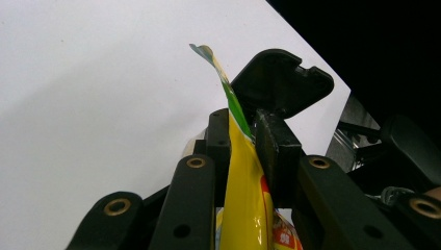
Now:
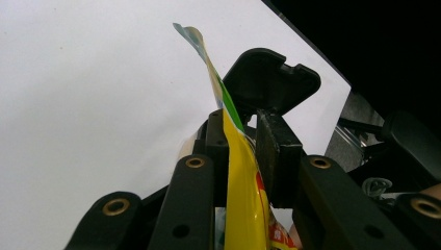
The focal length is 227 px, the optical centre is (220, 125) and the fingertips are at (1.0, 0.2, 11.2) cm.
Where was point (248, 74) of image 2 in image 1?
[260, 75]
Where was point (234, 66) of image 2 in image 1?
[247, 66]
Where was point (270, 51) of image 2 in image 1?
[286, 52]
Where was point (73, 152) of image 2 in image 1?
[73, 150]
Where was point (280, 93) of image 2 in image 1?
[289, 94]
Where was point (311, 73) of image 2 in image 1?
[325, 76]
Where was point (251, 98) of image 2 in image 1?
[259, 99]
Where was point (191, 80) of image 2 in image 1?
[195, 79]
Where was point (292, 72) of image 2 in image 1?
[306, 74]
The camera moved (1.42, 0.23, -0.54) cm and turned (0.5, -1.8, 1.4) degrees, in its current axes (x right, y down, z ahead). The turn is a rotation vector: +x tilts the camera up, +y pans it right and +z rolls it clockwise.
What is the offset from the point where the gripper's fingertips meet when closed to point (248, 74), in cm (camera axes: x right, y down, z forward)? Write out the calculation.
Same point in image 1: (260, 75)
Lens distortion: small
Corrected for the turn = (260, 75) rotated by (-0.5, 1.8, -1.4) degrees = (266, 76)
Shift in x = 266 - 248 = 18 px
Pixels from centre = 266 - 220 = 46 px
Depth = (focal length * move right - pixels from centre * move ahead) / shift = (227 * 1.42 - 46 * (-0.54)) / 18 = (322.34 - (-24.84)) / 18 = 347.18 / 18 = 19.3 cm
Right of the camera = (x - centre x) * depth / focal length = (248 - 220) * 19.3 / 227 = 2.4 cm
Down from the camera = (y - centre y) * depth / focal length = (74 - 125) * 19.3 / 227 = -4.3 cm
Offset = (right, down, depth) - fingertips = (2.4, -4.3, 19.3) - (1.0, 0.2, 11.2) = (1.4, -4.5, 8.1) cm
Would closing now pinch that exact spot? no
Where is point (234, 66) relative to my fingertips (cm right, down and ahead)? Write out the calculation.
Same point in image 1: (247, 66)
Lens distortion: small
Corrected for the turn = (247, 66) rotated by (-0.5, 1.8, -1.4) degrees = (253, 67)
Shift in x = 253 - 234 = 19 px
Pixels from centre = 253 - 220 = 33 px
Depth = (focal length * move right - pixels from centre * move ahead) / shift = (227 * 1.42 - 33 * (-0.54)) / 19 = (322.34 - (-17.82)) / 19 = 340.16 / 19 = 17.9 cm
Right of the camera = (x - centre x) * depth / focal length = (234 - 220) * 17.9 / 227 = 1.1 cm
Down from the camera = (y - centre y) * depth / focal length = (66 - 125) * 17.9 / 227 = -4.7 cm
Offset = (right, down, depth) - fingertips = (1.1, -4.7, 17.9) - (1.0, 0.2, 11.2) = (0.1, -4.9, 6.7) cm
Would closing now pinch that exact spot? no
